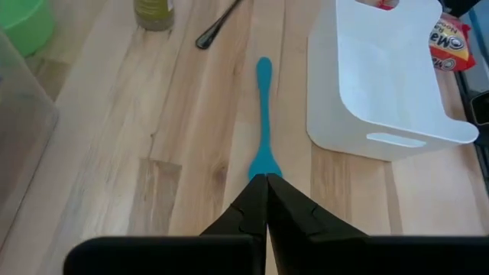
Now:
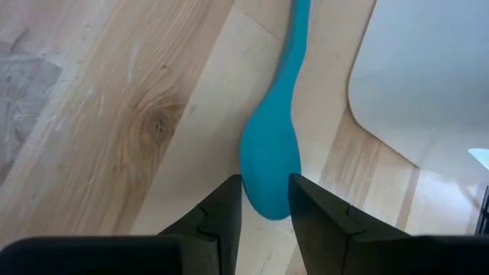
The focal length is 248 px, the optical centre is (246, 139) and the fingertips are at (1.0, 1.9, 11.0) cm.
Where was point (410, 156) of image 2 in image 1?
[375, 156]
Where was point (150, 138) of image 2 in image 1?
[217, 182]
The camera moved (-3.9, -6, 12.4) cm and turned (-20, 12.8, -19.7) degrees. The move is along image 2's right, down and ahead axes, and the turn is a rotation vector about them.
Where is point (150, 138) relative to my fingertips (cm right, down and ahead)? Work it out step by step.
In image 1: (217, 182)
Lens distortion: small
Without the rotation = (217, 182) rotated by (20, -12.8, 19.7) degrees = (160, 73)
Disparity in y = 73 - 138 = -65 px
Pixels from centre = 73 - 139 = -66 px
Depth = (focal length * move down - pixels from centre * move ahead) / disparity = (248 * (-6) - (-66) * 12.4) / (-65) = (-1488 - (-818.4)) / (-65) = -669.6 / (-65) = 10.3 cm
Right of the camera = (x - centre x) * depth / focal length = (150 - 246) * 10.3 / 248 = -4.0 cm
Down from the camera = (y - centre y) * depth / focal length = (138 - 139) * 10.3 / 248 = 0.0 cm
Offset = (right, down, depth) - fingertips = (-4.0, 0.0, 10.3) - (1.0, 1.9, 11.0) = (-5.0, -1.9, -0.7) cm
Would closing now pinch that exact spot? no
